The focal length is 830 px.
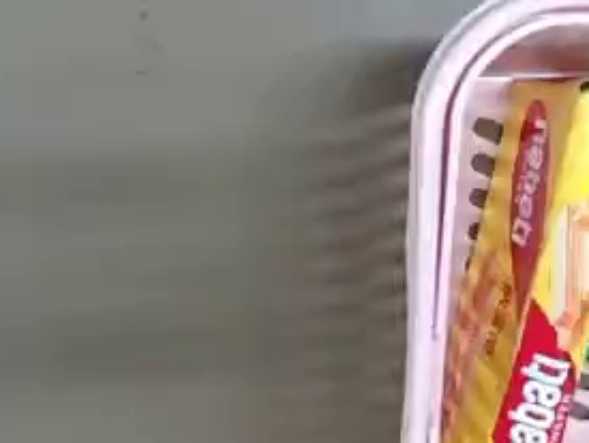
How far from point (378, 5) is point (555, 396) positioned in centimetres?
20.6

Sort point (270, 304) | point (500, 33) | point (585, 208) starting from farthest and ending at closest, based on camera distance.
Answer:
point (270, 304), point (585, 208), point (500, 33)

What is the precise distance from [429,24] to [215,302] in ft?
0.60

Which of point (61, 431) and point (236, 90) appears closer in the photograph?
point (236, 90)

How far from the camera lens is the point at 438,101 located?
0.28 m

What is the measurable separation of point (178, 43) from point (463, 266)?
18.9 centimetres

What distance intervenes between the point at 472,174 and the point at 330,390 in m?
0.14

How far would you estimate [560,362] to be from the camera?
348mm

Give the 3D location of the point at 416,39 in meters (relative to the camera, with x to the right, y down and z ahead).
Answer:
(0.061, -0.091, 0.421)

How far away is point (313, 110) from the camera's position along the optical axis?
1.411ft

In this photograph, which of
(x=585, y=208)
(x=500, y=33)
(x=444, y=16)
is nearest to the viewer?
(x=500, y=33)

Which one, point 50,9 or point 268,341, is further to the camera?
point 268,341

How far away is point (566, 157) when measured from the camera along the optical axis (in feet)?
1.10

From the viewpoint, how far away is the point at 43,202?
44.5 cm

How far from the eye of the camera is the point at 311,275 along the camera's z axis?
0.45m

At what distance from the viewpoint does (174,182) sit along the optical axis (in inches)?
17.34

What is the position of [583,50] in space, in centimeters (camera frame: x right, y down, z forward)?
(13.1, -7.8, 38.4)

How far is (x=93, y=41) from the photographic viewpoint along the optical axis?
428 millimetres

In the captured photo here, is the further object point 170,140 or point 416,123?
point 170,140

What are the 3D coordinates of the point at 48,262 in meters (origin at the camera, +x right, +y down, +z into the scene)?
(-0.135, 0.022, 0.452)

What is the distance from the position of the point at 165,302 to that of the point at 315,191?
0.10 m

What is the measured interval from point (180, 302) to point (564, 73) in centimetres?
23.2

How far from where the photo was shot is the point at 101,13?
0.42m
